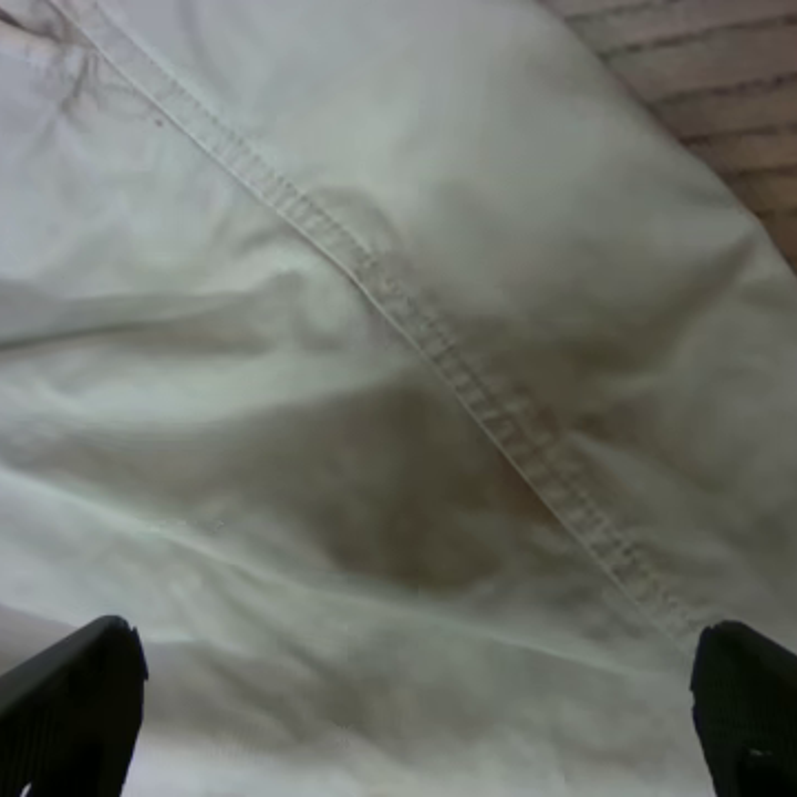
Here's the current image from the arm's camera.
### In the direction the fingers point, how far is the fabric located at (262, 333) ahead of the jaws? Report lengths in m.
0.114 m

### Tell me the sideways distance I'd have to cover to line up with the fabric located at (262, 333). Report lengths in m.
Left: 0.043 m

